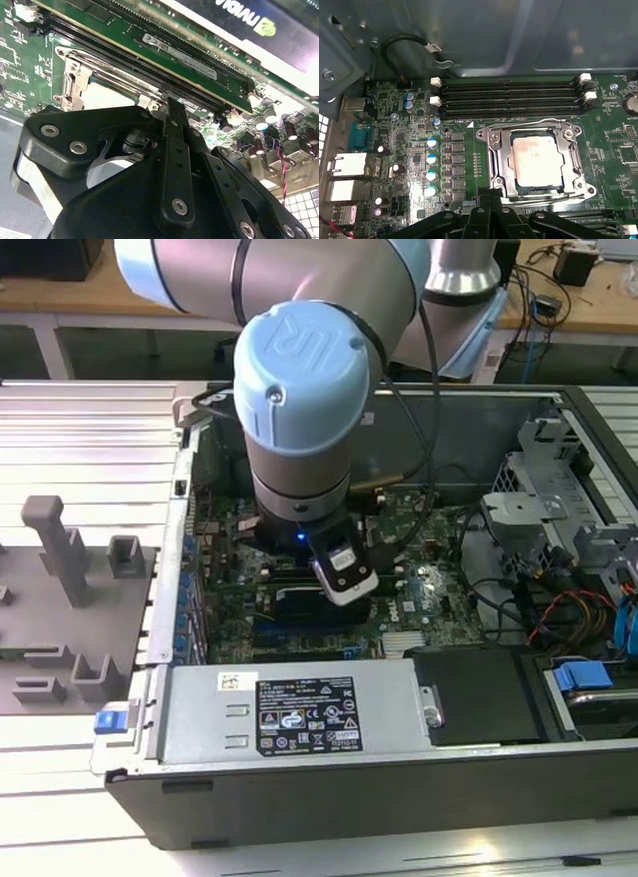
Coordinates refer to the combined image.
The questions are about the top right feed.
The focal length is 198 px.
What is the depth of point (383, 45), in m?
0.154
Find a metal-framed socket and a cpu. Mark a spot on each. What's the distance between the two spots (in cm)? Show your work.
Metal-framed socket: at (493, 149), depth ≈ 18.1 cm
Cpu: at (536, 158), depth ≈ 17.6 cm
Offset across the image ≈ 3.8 cm
Depth offset = 18.1 - 17.6 = 0.5 cm
Distance = √(offset across the image² + depth offset²) = √(3.8² + 0.5²) = 3.8 cm
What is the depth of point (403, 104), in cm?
19.8
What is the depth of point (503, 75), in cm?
21.3
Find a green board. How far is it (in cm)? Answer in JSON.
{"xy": [393, 124], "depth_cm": 19.1}
